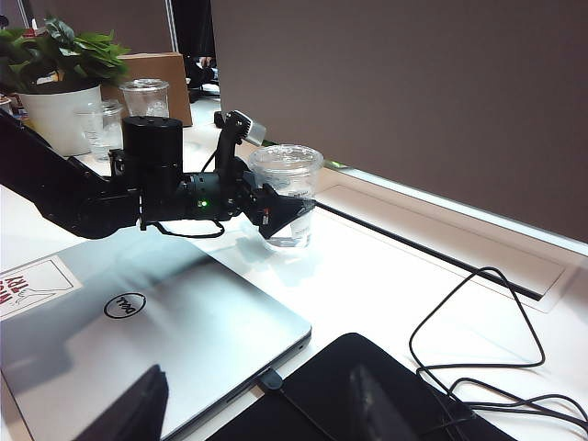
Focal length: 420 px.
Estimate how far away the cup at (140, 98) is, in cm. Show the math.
Real size ≈ 8.2 cm
Edges: (124, 98), (166, 98)
Size in pixels = 166 − 124 = 42 px
Distance from the camera = focal length × real size ÷ size in pixels = 420 × 8.2 ÷ 42 = 82.0 cm
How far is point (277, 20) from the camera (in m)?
0.77
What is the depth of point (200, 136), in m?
1.02
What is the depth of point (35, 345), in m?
0.38
